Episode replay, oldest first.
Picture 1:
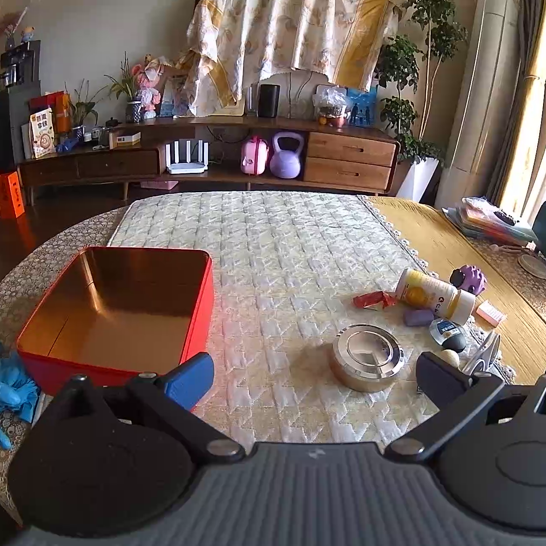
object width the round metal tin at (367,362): 7 centimetres
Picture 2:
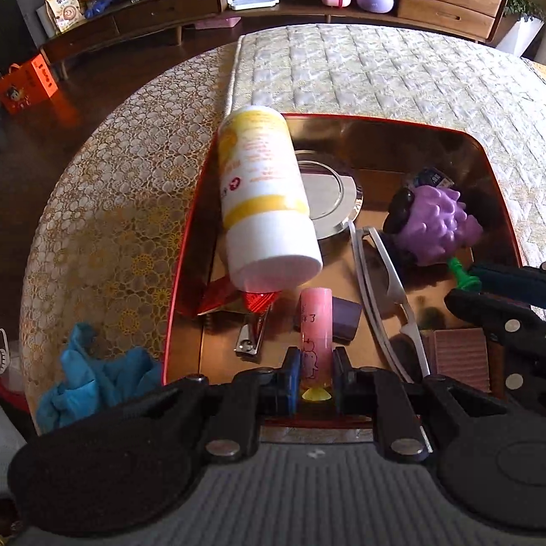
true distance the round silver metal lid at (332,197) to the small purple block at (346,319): 8 centimetres
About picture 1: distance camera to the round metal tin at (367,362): 30 centimetres
